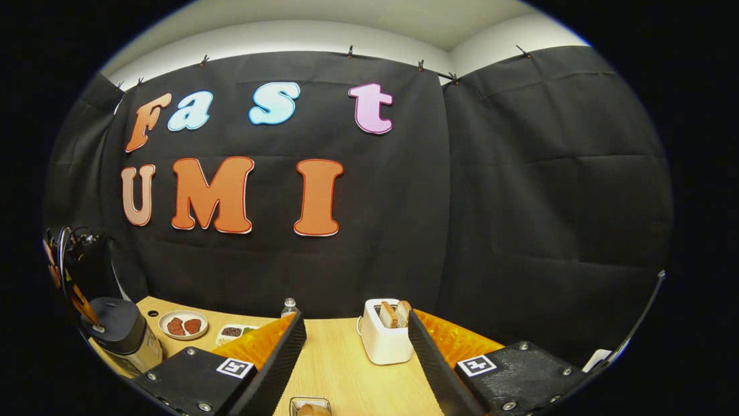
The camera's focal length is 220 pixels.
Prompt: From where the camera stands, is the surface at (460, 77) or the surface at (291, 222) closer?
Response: The surface at (291, 222)

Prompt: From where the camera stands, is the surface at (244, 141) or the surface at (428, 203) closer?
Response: The surface at (244, 141)

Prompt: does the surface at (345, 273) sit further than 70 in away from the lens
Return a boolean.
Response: False

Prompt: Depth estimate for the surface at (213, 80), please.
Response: 23.4 in

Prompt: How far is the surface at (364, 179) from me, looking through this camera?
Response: 32.6 in

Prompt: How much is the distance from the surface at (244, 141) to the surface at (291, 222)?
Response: 15.8 in

